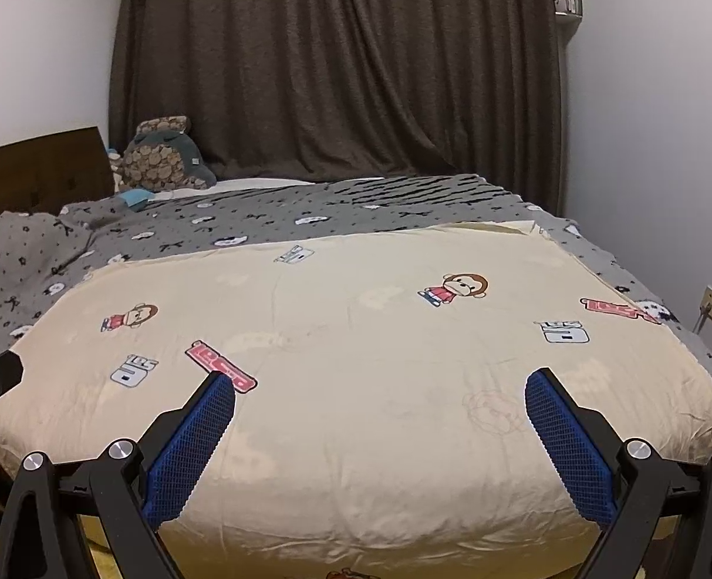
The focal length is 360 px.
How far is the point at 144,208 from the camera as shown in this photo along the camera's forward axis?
4.446 ft

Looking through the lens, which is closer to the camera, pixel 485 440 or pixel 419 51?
pixel 485 440

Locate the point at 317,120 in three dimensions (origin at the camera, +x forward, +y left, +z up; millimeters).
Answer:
(1615, 197, 819)

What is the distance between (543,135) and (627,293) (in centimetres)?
152.9

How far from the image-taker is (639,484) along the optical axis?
5.0 cm

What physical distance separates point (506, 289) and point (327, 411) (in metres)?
0.356

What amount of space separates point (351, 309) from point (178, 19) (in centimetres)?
201.8

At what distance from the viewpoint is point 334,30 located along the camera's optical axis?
4.587ft

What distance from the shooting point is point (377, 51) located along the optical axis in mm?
1428

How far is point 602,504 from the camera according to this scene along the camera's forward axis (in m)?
0.058

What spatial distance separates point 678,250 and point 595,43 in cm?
109.8

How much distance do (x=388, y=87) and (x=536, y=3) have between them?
1007 mm

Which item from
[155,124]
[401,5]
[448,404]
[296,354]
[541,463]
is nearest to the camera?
[541,463]

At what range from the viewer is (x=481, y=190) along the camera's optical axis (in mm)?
1170

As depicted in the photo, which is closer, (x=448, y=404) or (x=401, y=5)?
(x=448, y=404)

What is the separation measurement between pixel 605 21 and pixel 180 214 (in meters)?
2.110

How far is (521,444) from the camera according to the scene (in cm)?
29.0

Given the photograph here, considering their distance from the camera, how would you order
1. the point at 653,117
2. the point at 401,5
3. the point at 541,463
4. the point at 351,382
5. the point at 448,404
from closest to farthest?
the point at 541,463 < the point at 448,404 < the point at 351,382 < the point at 653,117 < the point at 401,5

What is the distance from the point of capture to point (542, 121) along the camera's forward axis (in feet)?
5.263

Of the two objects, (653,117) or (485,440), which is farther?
(653,117)

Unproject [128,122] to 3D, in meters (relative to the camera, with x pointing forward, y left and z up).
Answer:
(1.659, 1.362, 0.960)

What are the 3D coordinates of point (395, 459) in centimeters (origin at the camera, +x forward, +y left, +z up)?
(30.2, -3.4, -15.5)

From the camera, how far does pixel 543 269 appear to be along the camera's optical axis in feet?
1.958
